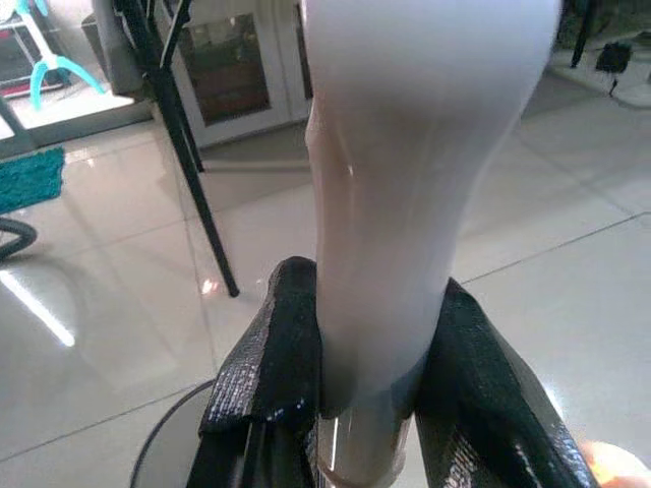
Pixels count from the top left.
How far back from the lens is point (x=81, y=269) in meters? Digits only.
1.043
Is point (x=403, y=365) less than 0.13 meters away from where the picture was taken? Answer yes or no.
yes
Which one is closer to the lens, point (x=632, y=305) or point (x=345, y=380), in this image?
point (x=345, y=380)
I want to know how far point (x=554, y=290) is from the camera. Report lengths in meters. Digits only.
0.857
